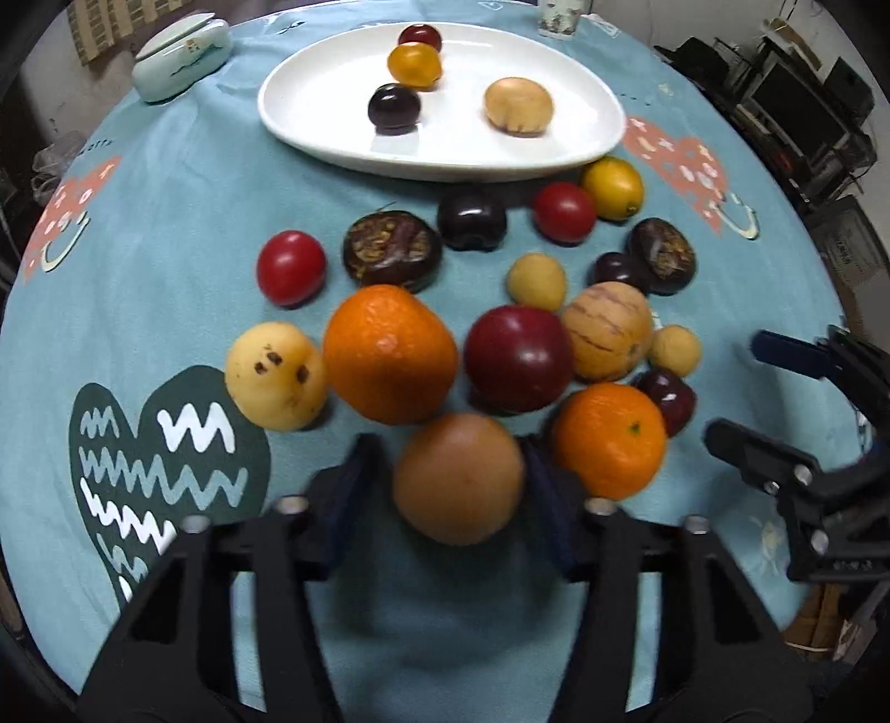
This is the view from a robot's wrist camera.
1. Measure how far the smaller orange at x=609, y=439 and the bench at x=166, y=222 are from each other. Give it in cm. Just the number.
25
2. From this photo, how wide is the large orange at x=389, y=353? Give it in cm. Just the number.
4
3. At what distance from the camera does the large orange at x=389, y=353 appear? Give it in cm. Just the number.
10
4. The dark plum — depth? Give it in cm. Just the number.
15
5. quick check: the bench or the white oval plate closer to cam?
bench
